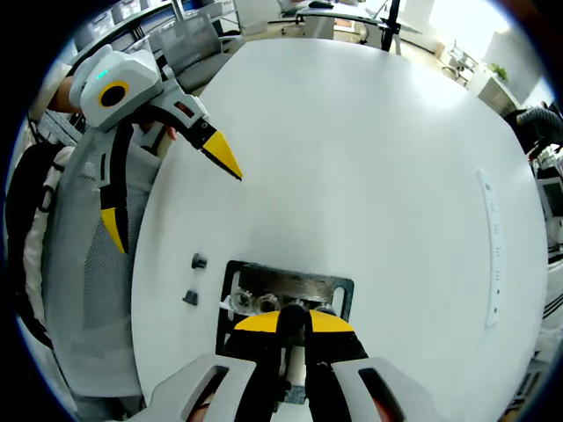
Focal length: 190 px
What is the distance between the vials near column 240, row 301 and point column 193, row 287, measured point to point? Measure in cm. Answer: 9 centimeters or so.
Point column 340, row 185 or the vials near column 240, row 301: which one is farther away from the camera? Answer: That's point column 340, row 185.
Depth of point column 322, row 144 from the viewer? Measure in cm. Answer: About 23 centimeters.
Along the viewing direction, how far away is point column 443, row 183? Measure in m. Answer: Looks like 0.21 meters.
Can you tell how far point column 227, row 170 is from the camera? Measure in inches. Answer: It's roughly 6 inches from the lens.
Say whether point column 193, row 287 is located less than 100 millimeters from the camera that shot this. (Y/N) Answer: N
